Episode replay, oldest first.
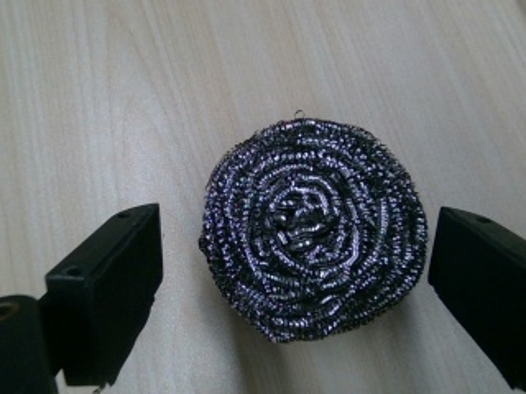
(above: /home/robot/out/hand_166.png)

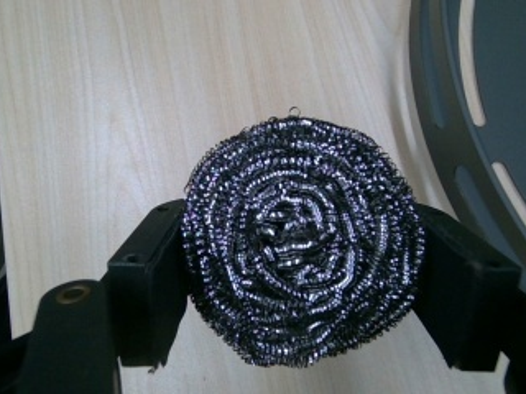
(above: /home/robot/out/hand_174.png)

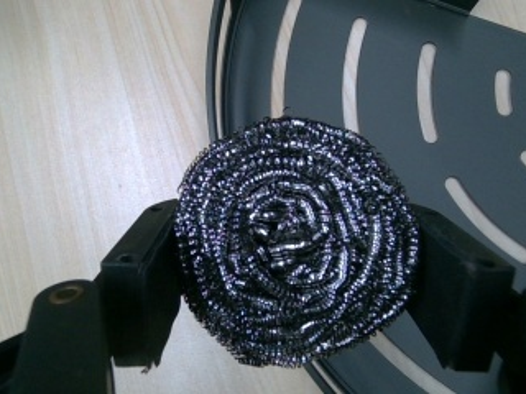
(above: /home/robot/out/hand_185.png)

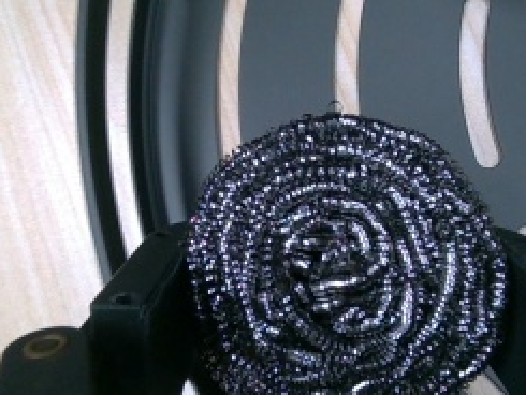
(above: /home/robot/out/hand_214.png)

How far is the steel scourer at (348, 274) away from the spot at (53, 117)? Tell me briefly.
Just about 141 millimetres.
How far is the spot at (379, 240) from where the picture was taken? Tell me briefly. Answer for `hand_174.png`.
Maybe 78 millimetres.
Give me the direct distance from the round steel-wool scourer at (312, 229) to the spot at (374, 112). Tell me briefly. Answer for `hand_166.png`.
About 64 millimetres, straight-line.
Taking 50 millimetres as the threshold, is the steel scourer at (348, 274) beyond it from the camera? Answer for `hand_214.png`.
yes
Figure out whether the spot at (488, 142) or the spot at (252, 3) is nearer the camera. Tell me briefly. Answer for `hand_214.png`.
Should be the spot at (488, 142).
